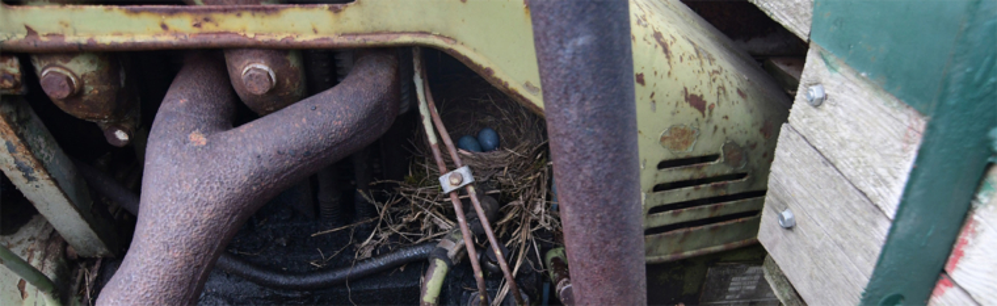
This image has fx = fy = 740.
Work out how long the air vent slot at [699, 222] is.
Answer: 104mm
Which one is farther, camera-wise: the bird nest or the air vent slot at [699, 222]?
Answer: the bird nest
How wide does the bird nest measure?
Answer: 202mm
